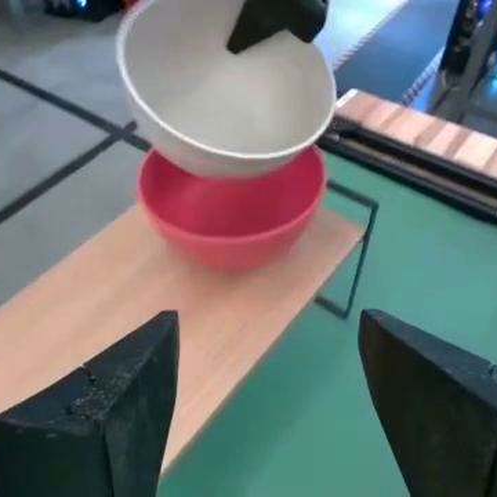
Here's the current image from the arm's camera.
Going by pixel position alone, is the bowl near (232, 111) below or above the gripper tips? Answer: above
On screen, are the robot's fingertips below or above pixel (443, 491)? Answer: above
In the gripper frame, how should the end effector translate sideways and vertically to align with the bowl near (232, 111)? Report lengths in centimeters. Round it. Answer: 1 to the left, 4 up
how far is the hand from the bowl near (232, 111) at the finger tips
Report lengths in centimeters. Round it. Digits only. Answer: 27
